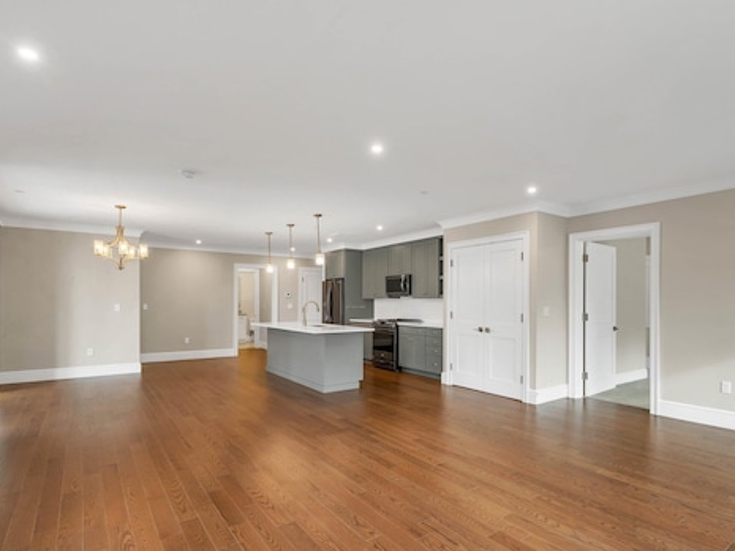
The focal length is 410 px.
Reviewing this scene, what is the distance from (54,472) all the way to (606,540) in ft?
12.6

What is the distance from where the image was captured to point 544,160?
3.69m

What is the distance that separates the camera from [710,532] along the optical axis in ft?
7.11

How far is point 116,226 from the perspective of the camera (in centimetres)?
742

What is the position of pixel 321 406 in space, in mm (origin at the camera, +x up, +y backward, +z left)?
(-1636, -5098, 546)

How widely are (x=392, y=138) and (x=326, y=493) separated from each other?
2.64m

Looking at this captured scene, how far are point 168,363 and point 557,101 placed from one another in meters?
8.58

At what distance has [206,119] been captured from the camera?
3.03 m

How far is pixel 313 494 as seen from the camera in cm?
276

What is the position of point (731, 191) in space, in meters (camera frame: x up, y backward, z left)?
(0.86, -4.04, -3.75)

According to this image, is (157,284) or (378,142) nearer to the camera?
(378,142)

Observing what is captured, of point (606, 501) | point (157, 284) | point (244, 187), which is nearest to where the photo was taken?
point (606, 501)

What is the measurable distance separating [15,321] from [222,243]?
361 cm

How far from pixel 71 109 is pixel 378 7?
2.27m

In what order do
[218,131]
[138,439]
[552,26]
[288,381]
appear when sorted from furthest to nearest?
[288,381], [138,439], [218,131], [552,26]

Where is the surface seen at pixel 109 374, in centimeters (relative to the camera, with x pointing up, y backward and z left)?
(-174, -741, 440)

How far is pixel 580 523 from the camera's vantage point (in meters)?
2.31

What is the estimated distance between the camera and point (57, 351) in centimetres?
715

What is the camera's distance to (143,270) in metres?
8.96

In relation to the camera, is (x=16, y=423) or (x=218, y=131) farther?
(x=16, y=423)

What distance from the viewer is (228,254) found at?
992 cm

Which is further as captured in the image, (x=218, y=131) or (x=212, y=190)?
(x=212, y=190)

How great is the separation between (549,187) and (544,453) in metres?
2.81
